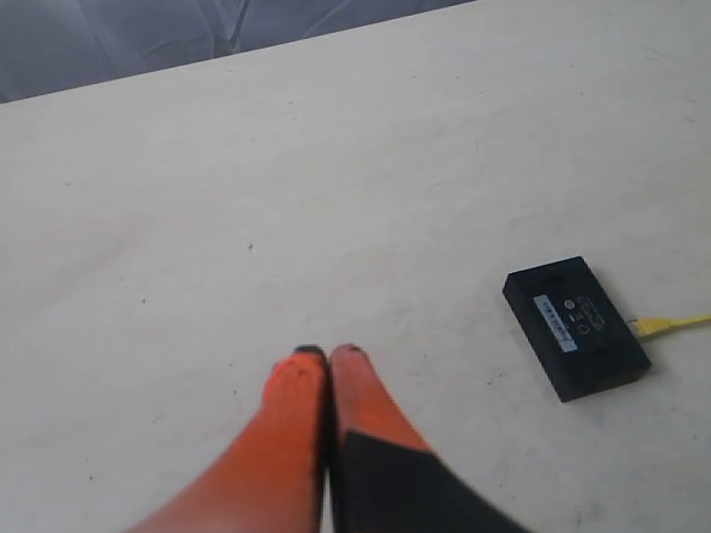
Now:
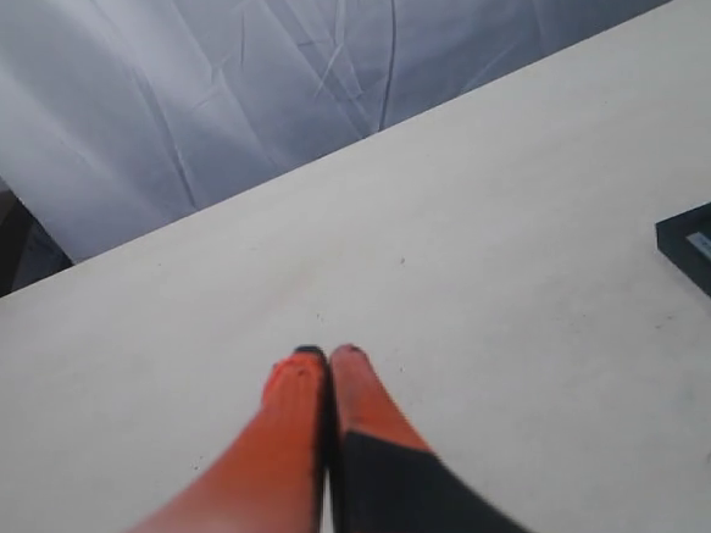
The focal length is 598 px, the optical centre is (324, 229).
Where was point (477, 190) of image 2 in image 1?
[339, 171]
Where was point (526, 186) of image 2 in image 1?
[389, 178]
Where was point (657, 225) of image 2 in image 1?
[511, 274]
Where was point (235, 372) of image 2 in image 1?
[34, 361]
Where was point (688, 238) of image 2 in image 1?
[535, 300]
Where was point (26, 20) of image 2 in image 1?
out of view
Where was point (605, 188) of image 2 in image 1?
[464, 203]
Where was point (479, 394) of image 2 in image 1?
hidden
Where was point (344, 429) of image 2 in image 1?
on the gripper
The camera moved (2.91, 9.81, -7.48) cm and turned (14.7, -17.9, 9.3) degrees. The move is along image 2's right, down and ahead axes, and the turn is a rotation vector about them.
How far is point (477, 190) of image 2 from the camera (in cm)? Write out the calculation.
Match in image 1: (339, 171)
Lens distortion: small
Without the rotation = (339, 171) rotated by (-14.7, 17.9, -9.3) degrees = (537, 309)
Disparity in y = 309 - 190 = 119 px
Pixels from centre = 309 - 229 = 80 px
Depth = (focal length · move down - pixels from centre · move ahead) / disparity = (598 · 9.81 - 80 · (-7.48)) / 119 = (5866.38 - (-598.4)) / 119 = 6464.78 / 119 = 54.3 cm
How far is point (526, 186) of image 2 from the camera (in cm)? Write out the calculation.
Match in image 1: (389, 178)
Lens distortion: small
Without the rotation = (389, 178) rotated by (-14.7, 17.9, -9.3) degrees = (596, 308)
Disparity in y = 308 - 186 = 122 px
Pixels from centre = 308 - 229 = 79 px
Depth = (focal length · move down - pixels from centre · move ahead) / disparity = (598 · 9.81 - 79 · (-7.48)) / 122 = (5866.38 - (-590.92)) / 122 = 6457.3 / 122 = 52.9 cm
